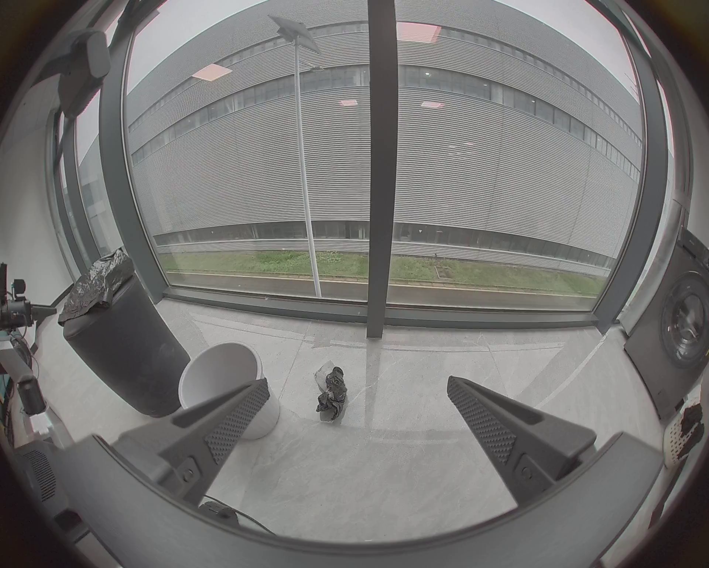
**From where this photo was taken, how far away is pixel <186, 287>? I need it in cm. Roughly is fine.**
103 centimetres

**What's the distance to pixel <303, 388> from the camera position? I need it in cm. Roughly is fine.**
60 centimetres

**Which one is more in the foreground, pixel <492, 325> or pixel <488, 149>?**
pixel <488, 149>

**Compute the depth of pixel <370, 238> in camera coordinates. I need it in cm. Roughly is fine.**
54 centimetres

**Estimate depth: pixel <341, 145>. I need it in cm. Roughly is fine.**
54 centimetres

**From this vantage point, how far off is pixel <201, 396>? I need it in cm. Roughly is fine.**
39 centimetres

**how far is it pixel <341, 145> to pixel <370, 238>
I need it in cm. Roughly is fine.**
34 centimetres

